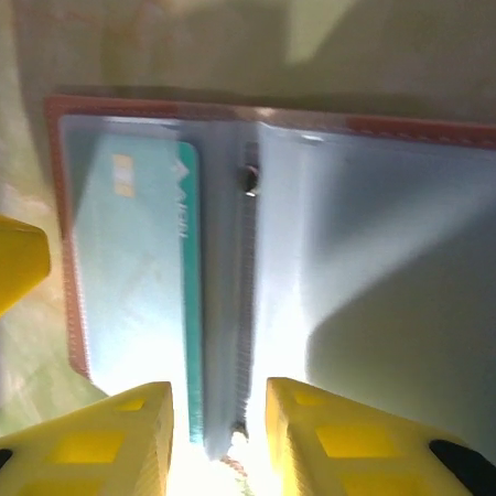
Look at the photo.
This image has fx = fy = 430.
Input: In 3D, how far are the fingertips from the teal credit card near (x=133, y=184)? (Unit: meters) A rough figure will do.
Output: 0.06
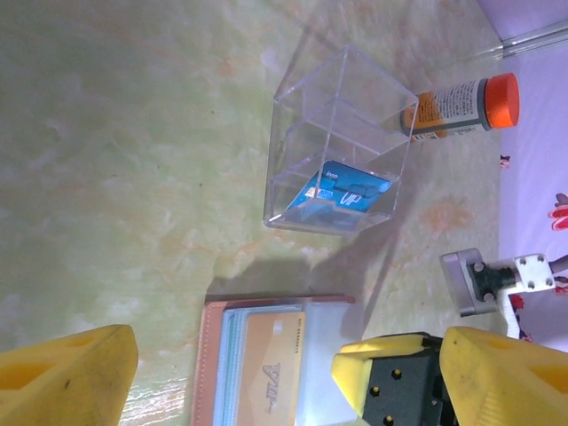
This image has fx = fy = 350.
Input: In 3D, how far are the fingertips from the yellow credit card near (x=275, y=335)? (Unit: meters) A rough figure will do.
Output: 0.15
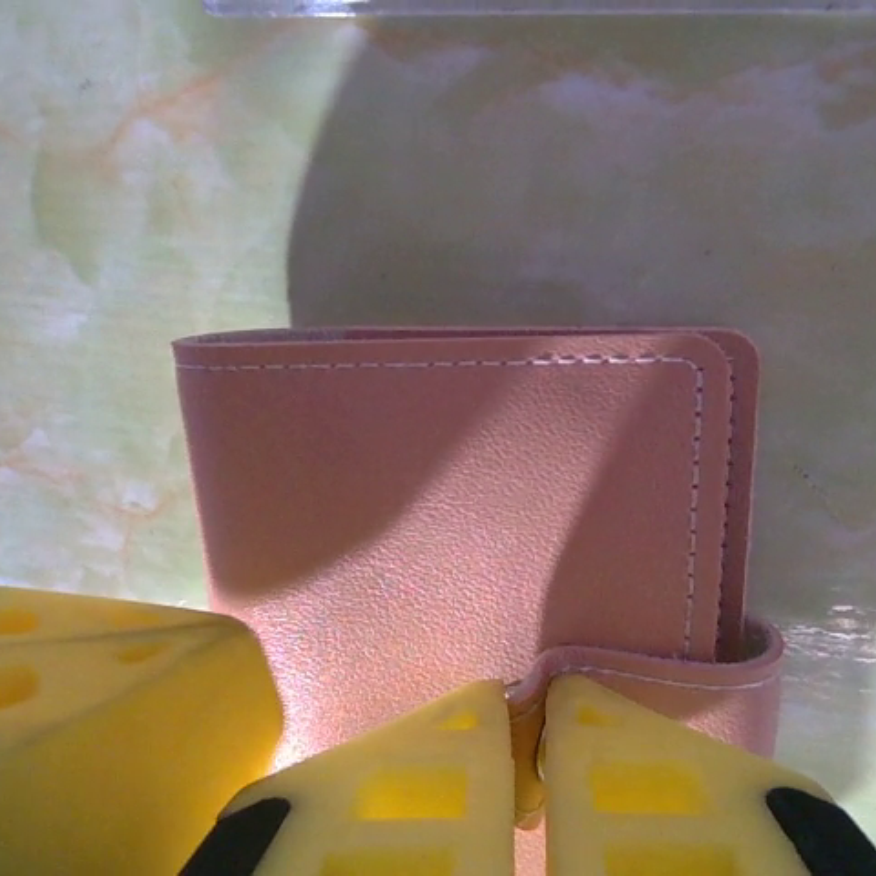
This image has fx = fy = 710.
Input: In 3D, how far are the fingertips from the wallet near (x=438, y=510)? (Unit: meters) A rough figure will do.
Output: 0.03
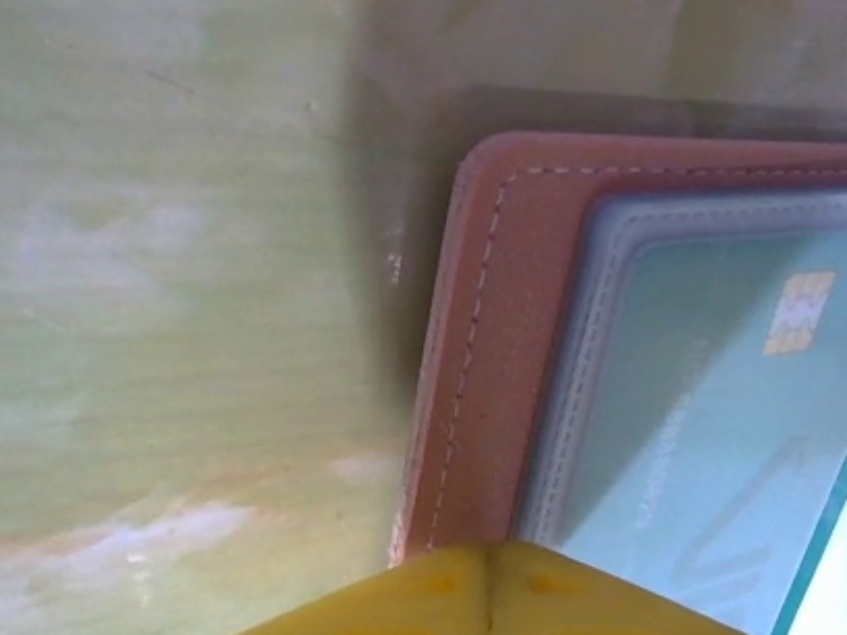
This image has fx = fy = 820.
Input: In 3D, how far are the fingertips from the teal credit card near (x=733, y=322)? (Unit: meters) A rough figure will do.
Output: 0.04
